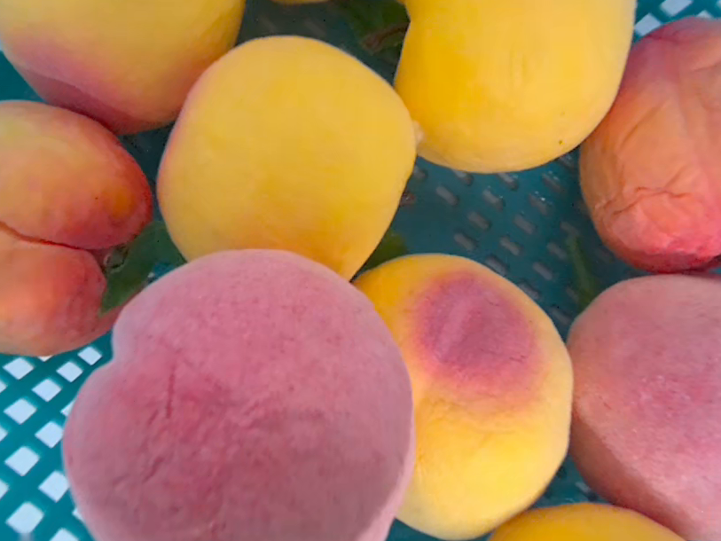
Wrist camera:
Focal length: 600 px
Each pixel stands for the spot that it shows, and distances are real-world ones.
The point at (3, 192) from the point at (692, 391), distance? Roughly is fine. -> ~18 cm
The point at (146, 33) from the point at (5, 131), distance? Roughly is fine. -> ~4 cm
The point at (328, 496) from the point at (549, 253), distance? Roughly is fine. -> ~16 cm
Please tell me the depth of the point at (549, 253) as seen from the camera. Roughly is fine. -> I'd say 24 cm.
Find the distance between the point at (328, 496) and the camera. Roughly is fine. -> Close to 11 cm.
depth of the point at (146, 33)
Roughly is fine. -> Close to 15 cm.
Which is the more distant of the point at (692, 391) and the point at (5, 131)? -> That's the point at (692, 391).
